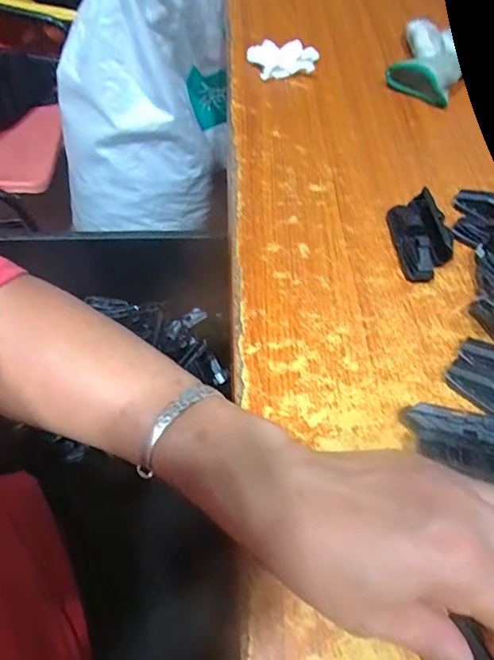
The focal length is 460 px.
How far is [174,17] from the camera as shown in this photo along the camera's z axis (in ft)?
1.99

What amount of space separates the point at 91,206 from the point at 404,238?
63.8cm

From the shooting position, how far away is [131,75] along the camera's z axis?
671 millimetres

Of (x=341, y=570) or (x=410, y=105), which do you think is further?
(x=410, y=105)

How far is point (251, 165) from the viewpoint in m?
0.40

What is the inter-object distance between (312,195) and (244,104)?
13.6 cm

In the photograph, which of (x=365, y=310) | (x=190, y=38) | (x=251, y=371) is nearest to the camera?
(x=251, y=371)

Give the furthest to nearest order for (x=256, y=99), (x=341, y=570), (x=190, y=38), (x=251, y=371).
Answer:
1. (x=190, y=38)
2. (x=256, y=99)
3. (x=251, y=371)
4. (x=341, y=570)

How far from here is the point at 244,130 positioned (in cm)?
42.9

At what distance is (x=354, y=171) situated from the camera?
0.41 metres

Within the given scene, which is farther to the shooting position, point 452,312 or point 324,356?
point 452,312

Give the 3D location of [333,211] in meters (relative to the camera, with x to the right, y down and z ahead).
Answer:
(0.072, -0.099, 0.380)

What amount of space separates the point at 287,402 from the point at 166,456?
0.09m

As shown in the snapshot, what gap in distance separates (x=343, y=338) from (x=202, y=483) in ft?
0.48

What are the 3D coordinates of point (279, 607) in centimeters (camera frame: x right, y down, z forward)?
(1.5, 13.1, 21.6)

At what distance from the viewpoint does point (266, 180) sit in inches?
15.42

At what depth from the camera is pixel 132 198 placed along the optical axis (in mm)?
792

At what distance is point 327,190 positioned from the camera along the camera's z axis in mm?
393

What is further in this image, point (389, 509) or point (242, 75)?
point (242, 75)

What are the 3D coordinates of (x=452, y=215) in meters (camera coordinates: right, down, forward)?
(0.175, -0.097, 0.390)

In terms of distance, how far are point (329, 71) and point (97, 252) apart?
1.427 ft

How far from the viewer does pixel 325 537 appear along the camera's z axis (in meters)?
0.18

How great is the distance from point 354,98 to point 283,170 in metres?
0.15
